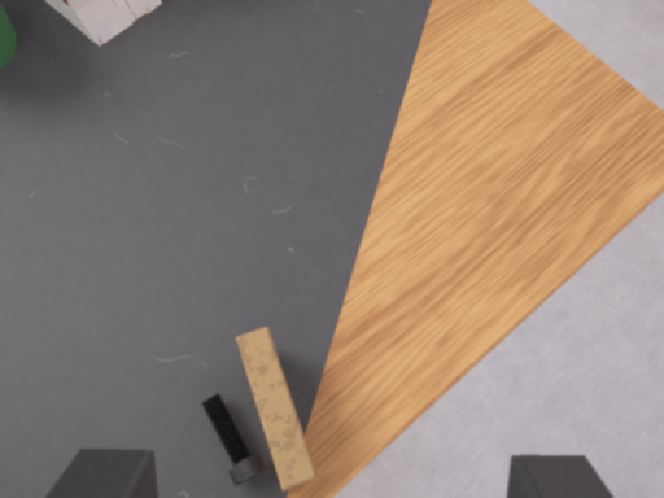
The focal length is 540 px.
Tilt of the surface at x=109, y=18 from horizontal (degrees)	58
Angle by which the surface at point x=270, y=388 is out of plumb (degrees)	90
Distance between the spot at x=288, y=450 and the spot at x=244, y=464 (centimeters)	2.7
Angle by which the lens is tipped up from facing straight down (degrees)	23
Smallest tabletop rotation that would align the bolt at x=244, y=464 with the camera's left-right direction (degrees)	58
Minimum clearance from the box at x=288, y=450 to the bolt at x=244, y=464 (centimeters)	0.4
